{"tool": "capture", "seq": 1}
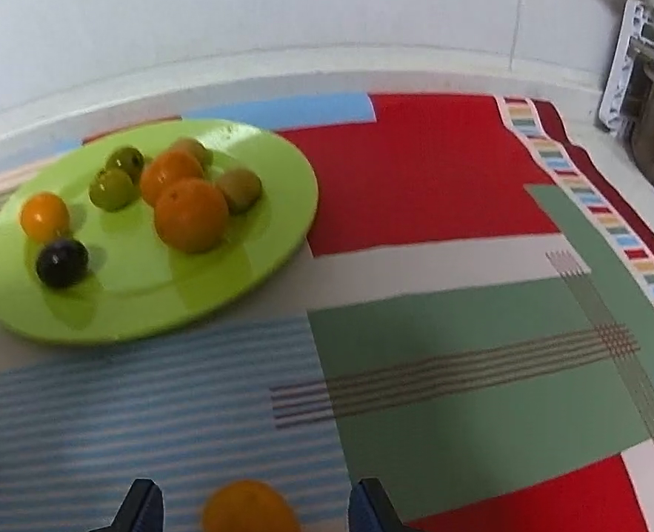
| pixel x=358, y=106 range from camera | 371 millimeters. |
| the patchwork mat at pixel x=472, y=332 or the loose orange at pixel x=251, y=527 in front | The loose orange. |
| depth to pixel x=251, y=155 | 305 millimeters. |
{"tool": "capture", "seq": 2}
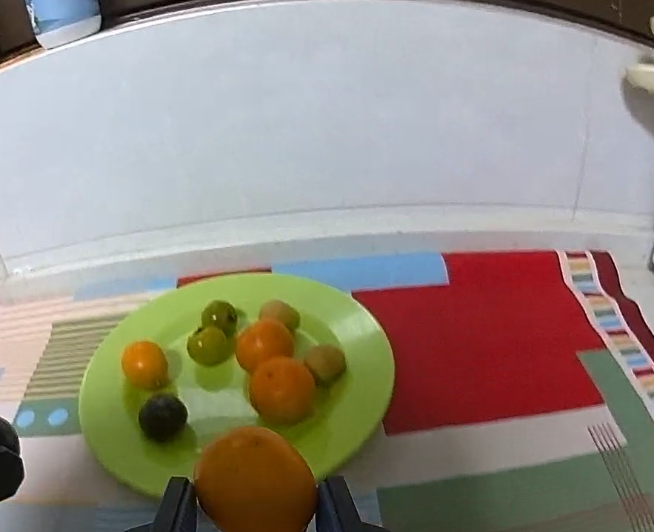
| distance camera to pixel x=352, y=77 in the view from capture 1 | 372 millimeters. |
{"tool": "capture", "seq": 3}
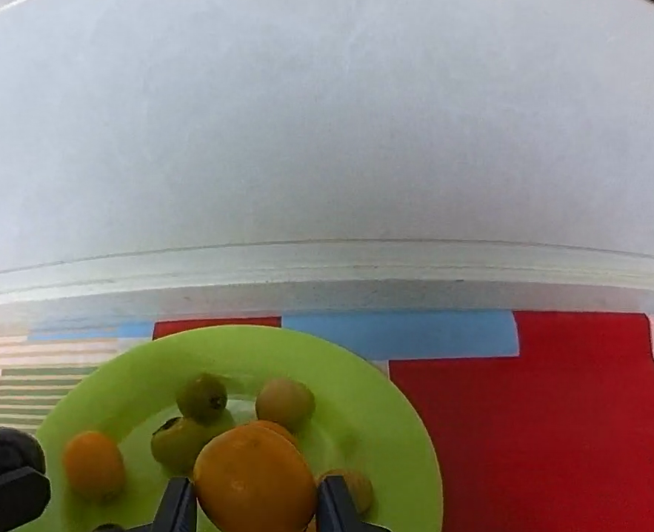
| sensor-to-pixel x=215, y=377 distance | 237 millimeters. |
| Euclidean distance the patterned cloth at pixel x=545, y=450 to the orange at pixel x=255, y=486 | 192 millimeters. |
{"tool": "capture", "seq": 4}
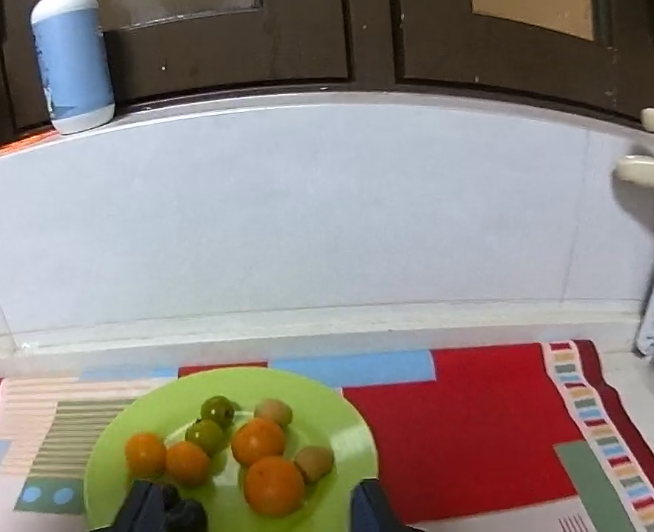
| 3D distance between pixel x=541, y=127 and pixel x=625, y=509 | 325 millimeters. |
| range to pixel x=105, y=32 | 358 millimeters. |
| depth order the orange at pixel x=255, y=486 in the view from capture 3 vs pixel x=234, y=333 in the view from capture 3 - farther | Pixel x=234, y=333 in the view from capture 3. |
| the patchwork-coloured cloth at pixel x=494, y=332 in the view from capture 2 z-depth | 348 millimeters. |
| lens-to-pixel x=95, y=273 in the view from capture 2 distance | 388 millimeters. |
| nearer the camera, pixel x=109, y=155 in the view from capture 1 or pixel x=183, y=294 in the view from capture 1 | Pixel x=183, y=294 in the view from capture 1. |
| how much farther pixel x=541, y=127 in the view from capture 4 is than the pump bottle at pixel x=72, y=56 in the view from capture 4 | 62 millimeters. |
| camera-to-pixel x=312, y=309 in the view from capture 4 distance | 423 millimeters. |
